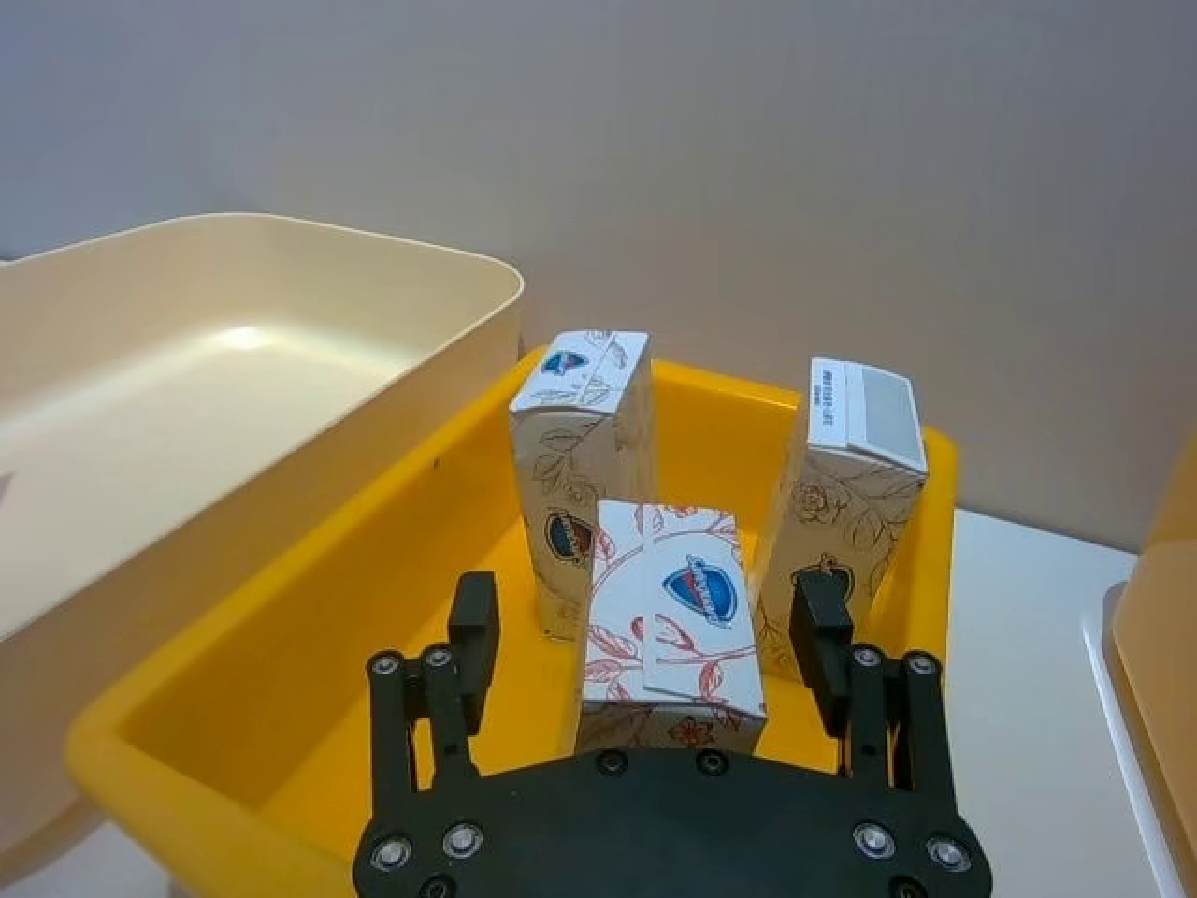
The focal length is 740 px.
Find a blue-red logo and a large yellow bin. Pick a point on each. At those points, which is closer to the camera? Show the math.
Blue-red logo: pixel (704, 588), depth ~ 15.8 cm
Large yellow bin: pixel (227, 753), depth ~ 19.5 cm
Compare the depths: 15.8 < 19.5
Closer to the camera: blue-red logo
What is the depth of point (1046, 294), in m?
0.307
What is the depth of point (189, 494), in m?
0.346
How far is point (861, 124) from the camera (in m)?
0.303
